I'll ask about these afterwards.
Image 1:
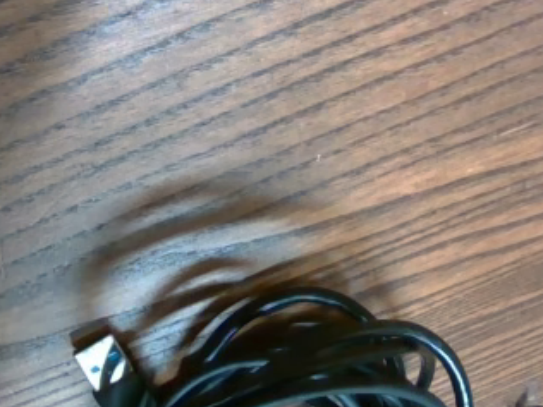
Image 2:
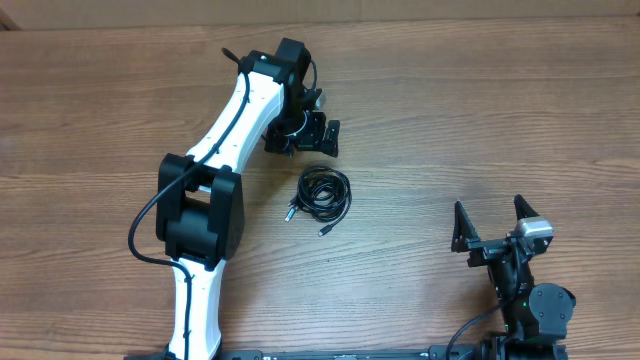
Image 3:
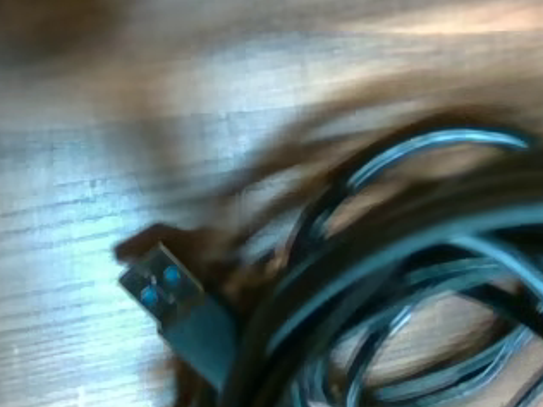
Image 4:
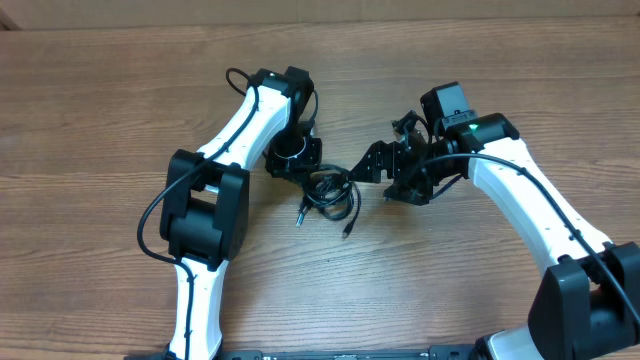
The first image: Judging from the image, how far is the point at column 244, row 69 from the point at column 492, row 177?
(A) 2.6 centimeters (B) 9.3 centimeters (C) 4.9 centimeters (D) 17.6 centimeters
B
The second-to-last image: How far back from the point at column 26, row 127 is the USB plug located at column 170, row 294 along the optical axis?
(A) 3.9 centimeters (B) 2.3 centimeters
B
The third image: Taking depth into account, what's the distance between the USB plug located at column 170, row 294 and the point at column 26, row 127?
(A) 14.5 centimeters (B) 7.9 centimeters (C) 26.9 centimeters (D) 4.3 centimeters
D
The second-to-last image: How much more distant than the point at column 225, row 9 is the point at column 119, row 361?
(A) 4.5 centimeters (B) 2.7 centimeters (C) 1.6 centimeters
A
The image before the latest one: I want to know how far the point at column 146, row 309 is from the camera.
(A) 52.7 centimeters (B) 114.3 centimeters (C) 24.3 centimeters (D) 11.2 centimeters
D
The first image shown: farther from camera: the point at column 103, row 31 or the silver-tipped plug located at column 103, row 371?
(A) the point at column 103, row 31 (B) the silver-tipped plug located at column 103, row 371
B
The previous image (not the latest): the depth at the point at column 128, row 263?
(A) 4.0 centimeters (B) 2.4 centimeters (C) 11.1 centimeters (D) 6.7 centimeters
C
